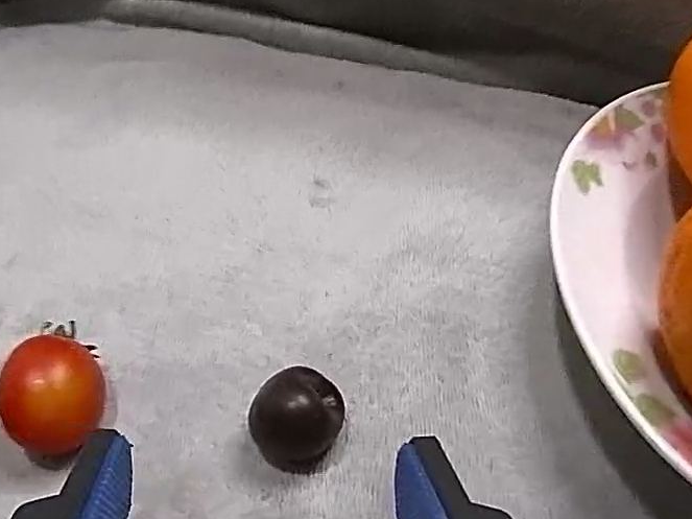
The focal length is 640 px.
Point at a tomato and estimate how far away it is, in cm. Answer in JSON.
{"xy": [51, 386], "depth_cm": 16.3}
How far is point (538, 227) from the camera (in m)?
0.20
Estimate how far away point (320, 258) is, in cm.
20.6
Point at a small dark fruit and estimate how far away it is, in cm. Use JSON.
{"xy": [294, 420], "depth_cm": 15.1}
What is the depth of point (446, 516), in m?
0.09
